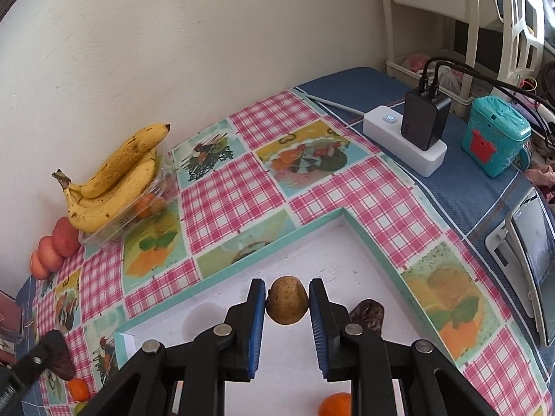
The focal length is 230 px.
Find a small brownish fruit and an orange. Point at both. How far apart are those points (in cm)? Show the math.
Small brownish fruit: at (288, 300), depth ≈ 11.0 cm
Orange: at (335, 408), depth ≈ 13.0 cm
Offset across the image ≈ 10.4 cm
Depth offset = 13.0 - 11.0 = 2.0 cm
Distance = √(offset across the image² + depth offset²) = √(10.4² + 2.0²) = 10.6 cm
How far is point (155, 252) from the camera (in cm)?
27.1
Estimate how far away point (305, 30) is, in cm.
32.6
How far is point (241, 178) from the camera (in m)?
0.301
